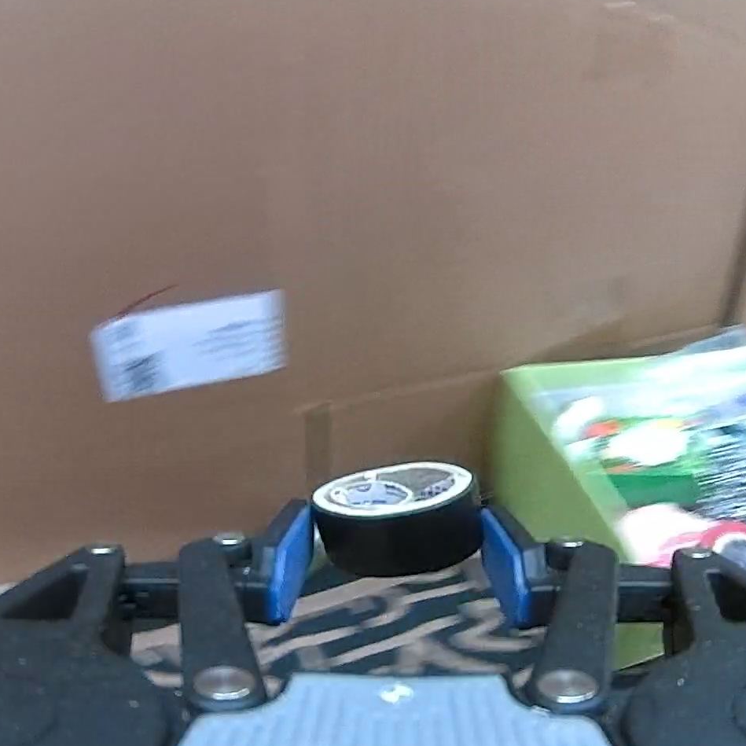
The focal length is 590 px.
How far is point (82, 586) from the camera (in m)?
0.083
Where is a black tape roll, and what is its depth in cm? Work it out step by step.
Location: (398, 524)
Opposite edges: (318, 531), (480, 508)
Span in pixels = sqrt((480 - 318)**2 + (531 - 508)**2) = 164 px
Physical span ~ 3.9 cm
Distance from the camera = focal length * physical span / span in pixels = 590 * 3.9 / 164 = 14.0 cm
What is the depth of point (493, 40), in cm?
23.2
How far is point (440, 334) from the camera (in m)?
0.301
